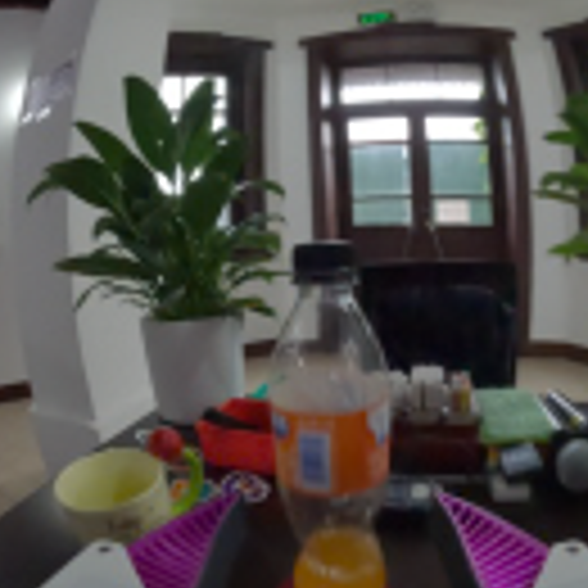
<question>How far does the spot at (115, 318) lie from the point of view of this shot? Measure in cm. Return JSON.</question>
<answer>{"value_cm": 129.2}</answer>
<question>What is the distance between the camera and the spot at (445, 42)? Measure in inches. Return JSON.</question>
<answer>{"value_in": 112.3}</answer>
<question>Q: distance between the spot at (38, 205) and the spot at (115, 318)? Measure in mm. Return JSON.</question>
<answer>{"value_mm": 511}</answer>
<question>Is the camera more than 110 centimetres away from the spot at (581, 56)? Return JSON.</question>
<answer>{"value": true}</answer>
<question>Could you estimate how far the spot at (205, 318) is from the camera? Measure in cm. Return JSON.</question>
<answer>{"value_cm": 53.8}</answer>
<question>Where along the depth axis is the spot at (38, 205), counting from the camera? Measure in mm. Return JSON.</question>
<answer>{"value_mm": 1147}</answer>
